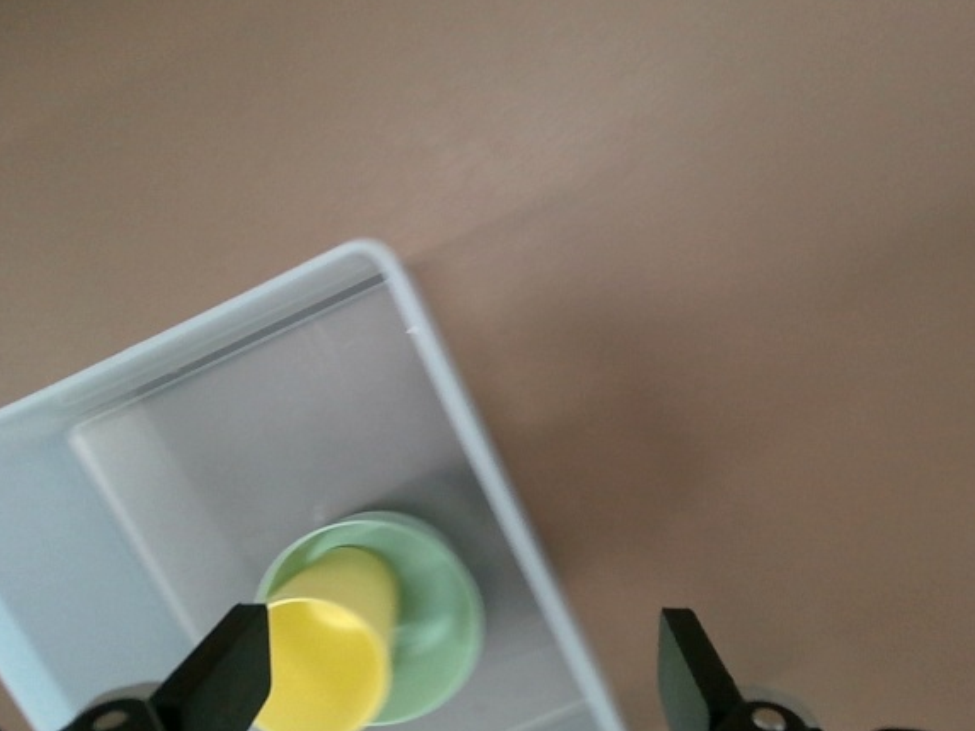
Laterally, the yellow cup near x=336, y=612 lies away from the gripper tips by 6.8 cm left.
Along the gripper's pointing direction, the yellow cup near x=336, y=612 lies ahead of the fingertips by 12.9 cm.
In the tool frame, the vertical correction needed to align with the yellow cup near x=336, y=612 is 6.0 cm down.
